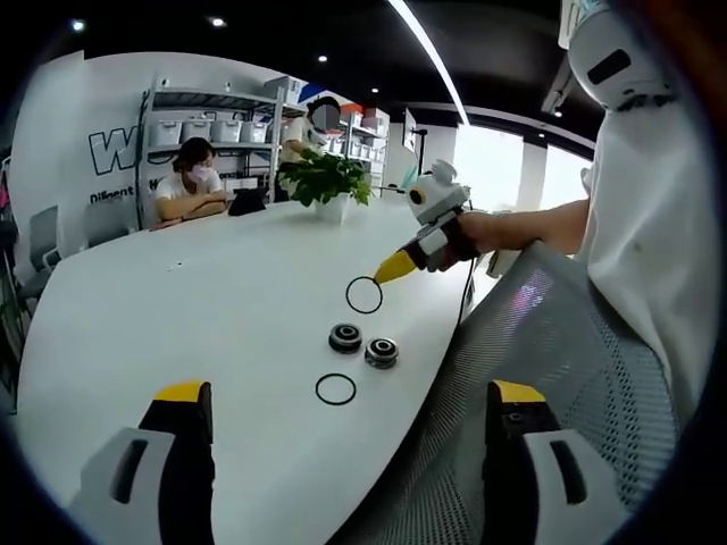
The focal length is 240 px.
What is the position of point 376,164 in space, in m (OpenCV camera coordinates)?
(0.380, -2.238, 4.470)

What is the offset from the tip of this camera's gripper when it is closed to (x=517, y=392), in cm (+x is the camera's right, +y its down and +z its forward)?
(7.0, -0.5, -3.3)

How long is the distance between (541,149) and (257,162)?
580.0 centimetres

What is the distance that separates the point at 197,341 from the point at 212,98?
2.65m

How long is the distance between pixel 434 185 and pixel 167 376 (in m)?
0.42

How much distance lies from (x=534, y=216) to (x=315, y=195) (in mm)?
806

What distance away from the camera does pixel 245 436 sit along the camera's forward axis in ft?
0.56

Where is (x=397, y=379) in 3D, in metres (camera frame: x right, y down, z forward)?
(0.046, 0.123, 0.262)

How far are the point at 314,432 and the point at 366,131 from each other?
14.747 ft

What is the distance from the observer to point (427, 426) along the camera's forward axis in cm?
22.1

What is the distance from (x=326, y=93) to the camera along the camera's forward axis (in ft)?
10.92

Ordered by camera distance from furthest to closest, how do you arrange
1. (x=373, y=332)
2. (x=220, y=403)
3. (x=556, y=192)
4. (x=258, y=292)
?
(x=556, y=192) → (x=258, y=292) → (x=373, y=332) → (x=220, y=403)

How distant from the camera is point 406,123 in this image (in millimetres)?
1813

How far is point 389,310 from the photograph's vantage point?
1.324ft

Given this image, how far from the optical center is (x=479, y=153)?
4529 mm

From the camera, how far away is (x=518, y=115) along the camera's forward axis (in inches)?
122.52

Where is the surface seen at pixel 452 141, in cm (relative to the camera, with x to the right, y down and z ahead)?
(224.9, -317.4, 474.4)

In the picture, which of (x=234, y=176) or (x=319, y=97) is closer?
(x=234, y=176)

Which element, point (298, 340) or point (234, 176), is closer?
point (298, 340)

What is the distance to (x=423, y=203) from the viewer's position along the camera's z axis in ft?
1.03

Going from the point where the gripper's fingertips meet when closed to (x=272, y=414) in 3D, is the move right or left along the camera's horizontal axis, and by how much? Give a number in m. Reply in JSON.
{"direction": "left", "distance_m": 0.088}

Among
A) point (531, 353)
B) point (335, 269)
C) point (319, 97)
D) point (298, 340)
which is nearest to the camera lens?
point (531, 353)

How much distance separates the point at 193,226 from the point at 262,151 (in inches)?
94.80

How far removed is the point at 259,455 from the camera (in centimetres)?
15.5

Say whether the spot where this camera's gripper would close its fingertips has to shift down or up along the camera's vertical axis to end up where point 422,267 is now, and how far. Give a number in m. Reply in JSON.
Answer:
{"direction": "up", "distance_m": 0.068}

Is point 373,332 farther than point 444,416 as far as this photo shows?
Yes

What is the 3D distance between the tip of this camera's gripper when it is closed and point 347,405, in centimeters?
13.3
